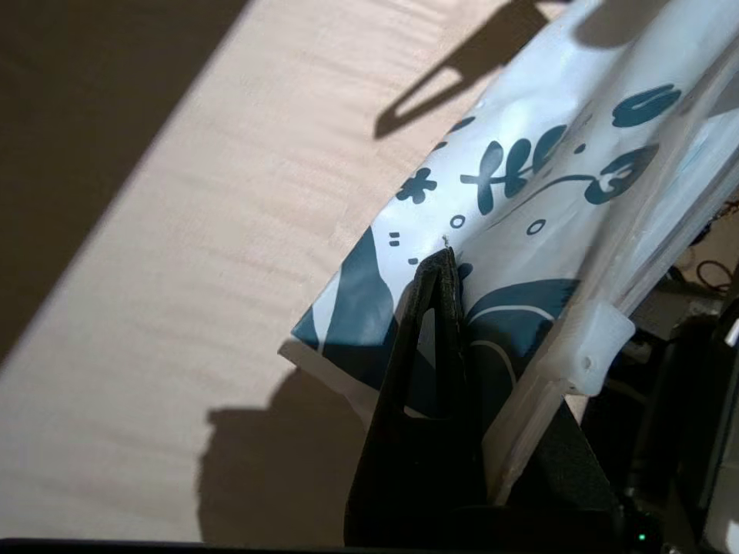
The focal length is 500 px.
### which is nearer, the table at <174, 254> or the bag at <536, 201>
The bag

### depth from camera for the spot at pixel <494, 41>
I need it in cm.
22.6cm

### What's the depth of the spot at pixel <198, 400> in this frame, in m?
0.182m

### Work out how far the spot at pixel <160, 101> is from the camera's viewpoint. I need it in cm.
20.6cm

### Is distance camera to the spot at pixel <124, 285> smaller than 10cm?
Nope

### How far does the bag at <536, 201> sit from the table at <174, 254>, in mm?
137mm

